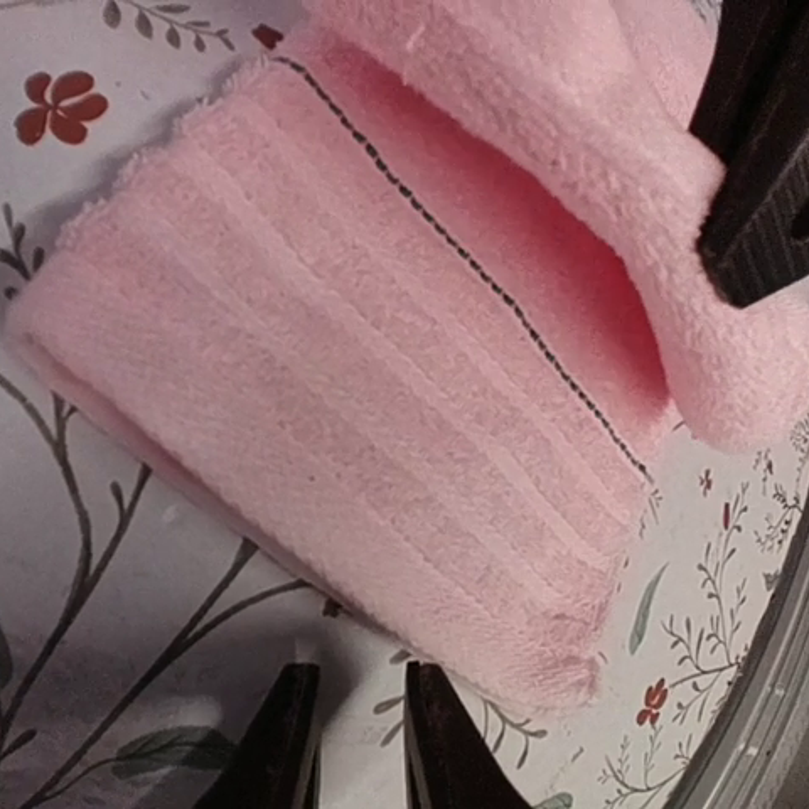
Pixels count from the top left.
In this photo, the way the pink towel seen at [337, 316] must go, left or right, to reach the floral table cover seen at [53, 636] is left.
In image terms, the vertical direction the floral table cover seen at [53, 636] must move to reach the pink towel seen at [337, 316] is up.
